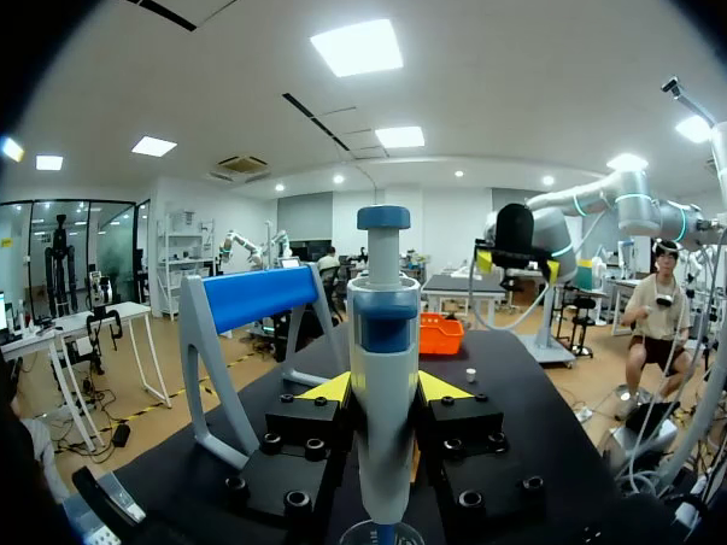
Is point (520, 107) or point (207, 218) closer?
point (520, 107)

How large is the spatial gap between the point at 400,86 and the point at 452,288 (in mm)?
1947

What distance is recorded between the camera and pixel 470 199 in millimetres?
5030

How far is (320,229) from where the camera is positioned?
6.063 metres

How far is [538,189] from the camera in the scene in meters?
4.539

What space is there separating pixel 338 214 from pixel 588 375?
5667mm

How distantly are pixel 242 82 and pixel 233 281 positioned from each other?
7.764 ft

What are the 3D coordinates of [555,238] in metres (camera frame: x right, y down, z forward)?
(0.420, -0.080, 0.447)

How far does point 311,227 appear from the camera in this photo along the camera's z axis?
6.116 metres

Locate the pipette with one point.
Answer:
[382,376]

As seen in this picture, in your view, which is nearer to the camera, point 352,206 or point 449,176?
point 449,176

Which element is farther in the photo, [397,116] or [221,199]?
[221,199]

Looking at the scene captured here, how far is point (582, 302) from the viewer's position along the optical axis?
83.02 inches

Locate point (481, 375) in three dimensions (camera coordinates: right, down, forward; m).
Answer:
(0.285, 0.252, 0.541)

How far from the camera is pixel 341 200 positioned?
590.2 cm

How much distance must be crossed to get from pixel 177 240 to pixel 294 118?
3067 mm

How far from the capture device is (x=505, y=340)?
76.1 centimetres

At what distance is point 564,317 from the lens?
333.6 cm
